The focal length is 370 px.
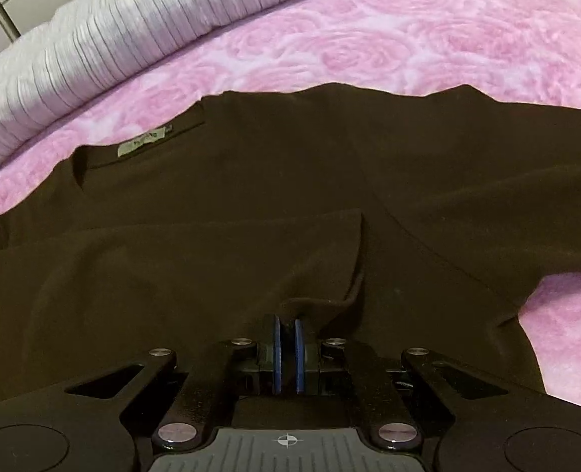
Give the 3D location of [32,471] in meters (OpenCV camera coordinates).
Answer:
(-0.039, 0.036, 0.039)

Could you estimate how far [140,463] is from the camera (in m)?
0.049

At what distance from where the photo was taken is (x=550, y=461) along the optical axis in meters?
0.042

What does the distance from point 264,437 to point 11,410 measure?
49 mm

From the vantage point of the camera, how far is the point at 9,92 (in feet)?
1.097

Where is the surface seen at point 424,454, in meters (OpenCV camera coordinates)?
(0.023, 0.037, 0.053)

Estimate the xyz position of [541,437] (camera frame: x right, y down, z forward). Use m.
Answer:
(0.045, 0.036, 0.049)

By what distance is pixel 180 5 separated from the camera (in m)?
0.357

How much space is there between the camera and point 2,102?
33.3cm

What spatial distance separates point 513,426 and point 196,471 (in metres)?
0.055

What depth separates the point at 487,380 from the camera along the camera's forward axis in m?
0.072

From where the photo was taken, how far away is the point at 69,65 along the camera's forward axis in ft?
1.120

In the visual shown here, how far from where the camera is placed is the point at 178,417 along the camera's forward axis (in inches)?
2.44

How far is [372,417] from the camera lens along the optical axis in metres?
0.062

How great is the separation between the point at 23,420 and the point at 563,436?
9.8 centimetres
